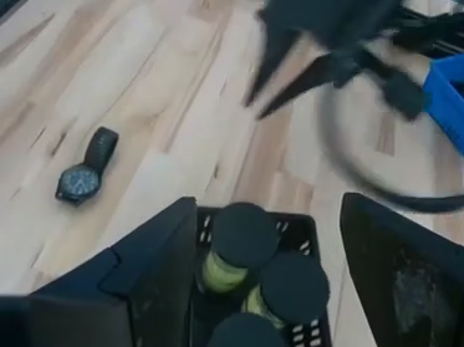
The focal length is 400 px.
To drag the black wristwatch toward the middle of the image, which side of it do you hold, right or left?
Answer:
right
Quick one: tapping the black lid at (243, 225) to move it farther from the black wristwatch. left or right side, as seen in the image?
Answer:
left
